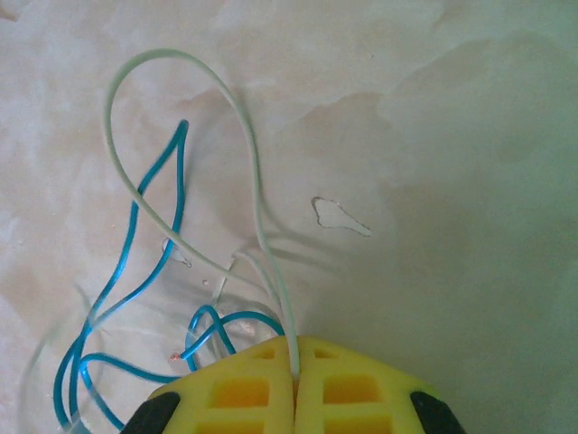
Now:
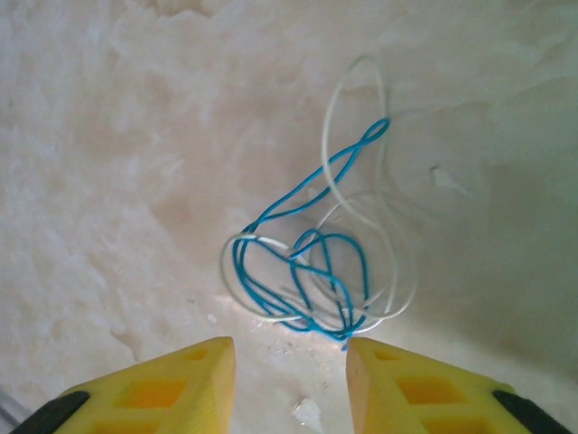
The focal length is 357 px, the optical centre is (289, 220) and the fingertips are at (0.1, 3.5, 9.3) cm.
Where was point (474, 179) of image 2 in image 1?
[373, 211]
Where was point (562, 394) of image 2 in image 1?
out of view
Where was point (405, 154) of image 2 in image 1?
[277, 182]
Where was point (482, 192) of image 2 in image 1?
[386, 229]
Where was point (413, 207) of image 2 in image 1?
[299, 260]
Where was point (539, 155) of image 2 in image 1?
[457, 165]
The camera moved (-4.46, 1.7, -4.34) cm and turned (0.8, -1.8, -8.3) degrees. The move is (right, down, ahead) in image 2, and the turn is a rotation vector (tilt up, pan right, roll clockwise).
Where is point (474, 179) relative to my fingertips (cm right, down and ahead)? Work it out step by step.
Same point in image 1: (373, 211)
Lens distortion: small
With the camera's turn undone = (373, 211) rotated by (-0.8, 1.8, 8.3) degrees = (385, 229)
Disparity in x = 385 − 474 = -89 px
Pixels from centre = 385 − 289 = 96 px
Depth = (focal length × move right − pixels from centre × move ahead) / disparity = (357 × (-4.46) − 96 × (-4.34)) / (-89) = (-1592.22 − (-416.64)) / (-89) = -1175.58 / (-89) = 13.2 cm
Right of the camera = (x − centre x) × depth / focal length = (474 − 289) × 13.2 / 357 = 6.8 cm
Down from the camera = (y − centre y) × depth / focal length = (179 − 220) × 13.2 / 357 = -1.5 cm
Offset = (right, down, depth) − fingertips = (6.8, -1.5, 13.2) − (0.1, 3.5, 9.3) = (6.7, -5.0, 3.9) cm
Between the fingers? no
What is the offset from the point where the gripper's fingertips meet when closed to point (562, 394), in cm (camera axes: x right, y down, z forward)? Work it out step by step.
Same point in image 1: out of view, so can't triangulate
Depth ≈ 11.9 cm
Right of the camera = (x − centre x) × depth / focal length = (562 − 289) × 11.9 / 357 = 9.1 cm
Down from the camera = (y − centre y) × depth / focal length = (394 − 220) × 11.9 / 357 = 5.8 cm
Offset = (right, down, depth) − fingertips = (9.1, 5.8, 11.9) − (0.1, 3.5, 9.3) = (9.0, 2.3, 2.6) cm
Between the fingers? no
